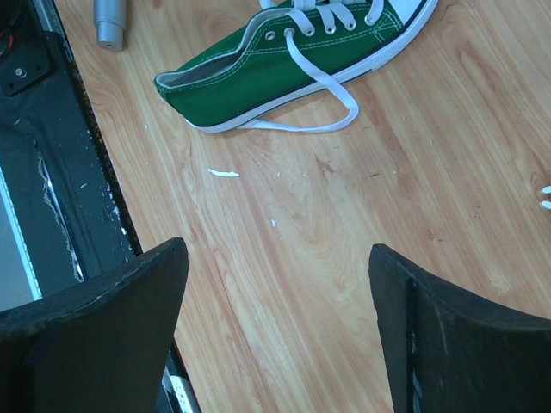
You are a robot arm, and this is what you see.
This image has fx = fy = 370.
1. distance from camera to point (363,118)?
The z-distance from the camera to point (363,118) is 33.6 centimeters.
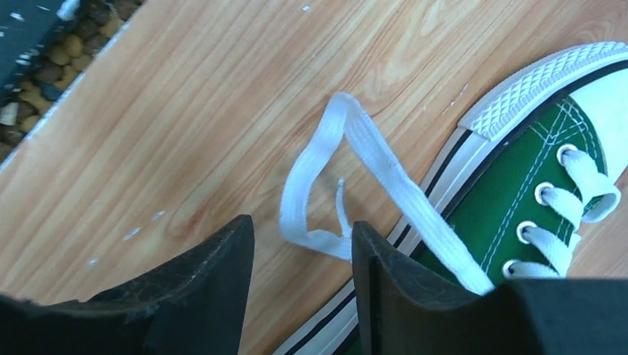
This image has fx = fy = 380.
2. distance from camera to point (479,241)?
The z-distance from the camera to point (479,241) is 15.2 centimeters.
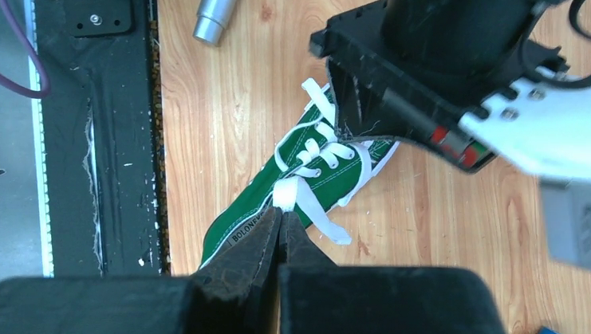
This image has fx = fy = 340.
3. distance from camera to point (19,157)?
The z-distance from the camera to point (19,157) is 36.5 centimeters.
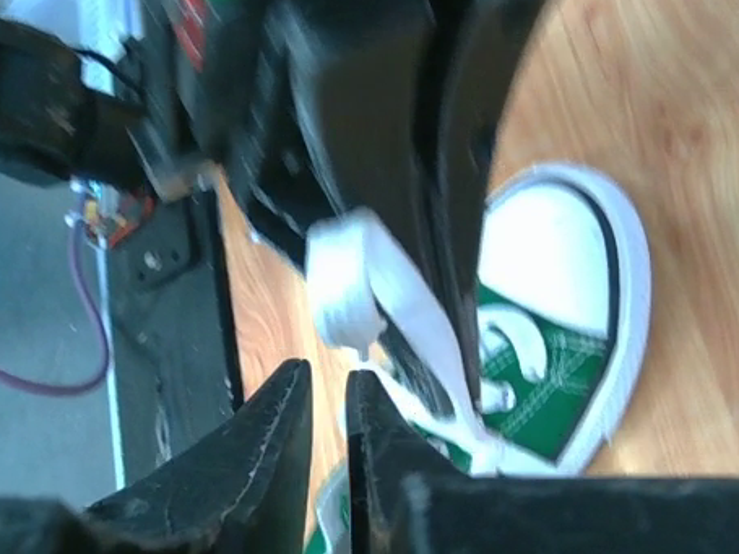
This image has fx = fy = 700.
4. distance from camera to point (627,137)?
The z-distance from the camera to point (627,137) is 29.9 centimeters.
